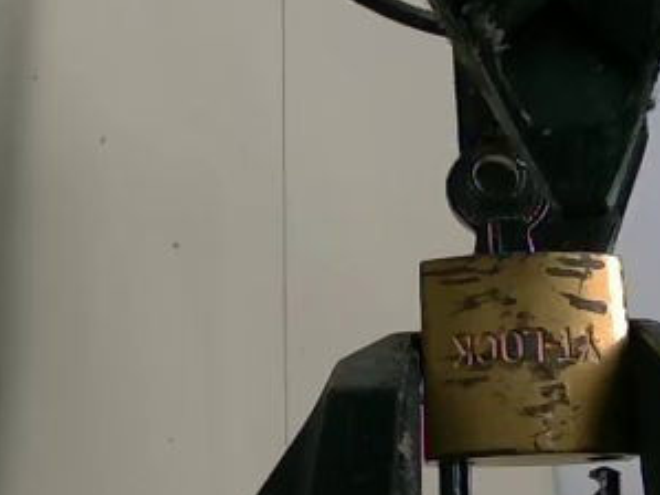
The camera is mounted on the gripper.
Is the padlock more than 4 cm wide, edge to edge? Write 1 for yes and 0 for no.

0

